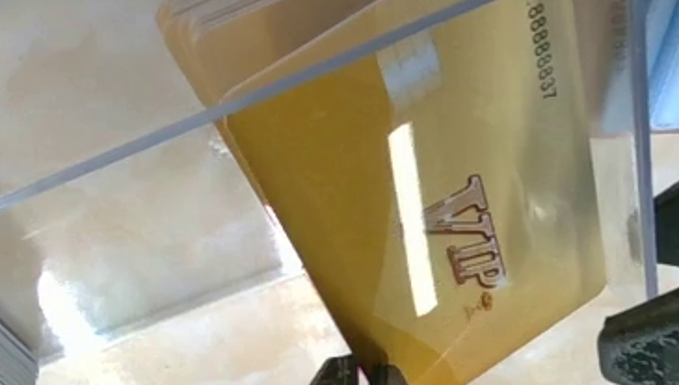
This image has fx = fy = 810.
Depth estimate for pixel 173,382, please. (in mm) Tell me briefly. Pixel 173,382 lies at roughly 226 mm from the camera.
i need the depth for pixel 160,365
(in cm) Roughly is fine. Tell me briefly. Looking through the camera, pixel 160,365 is about 22 cm away.
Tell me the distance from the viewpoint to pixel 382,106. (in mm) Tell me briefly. The distance from the camera to pixel 382,106 is 116 mm.
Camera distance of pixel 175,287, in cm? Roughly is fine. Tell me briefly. The camera sees pixel 175,287 at a depth of 20 cm.
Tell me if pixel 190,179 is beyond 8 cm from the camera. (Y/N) Y.
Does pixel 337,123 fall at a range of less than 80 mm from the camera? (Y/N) N.
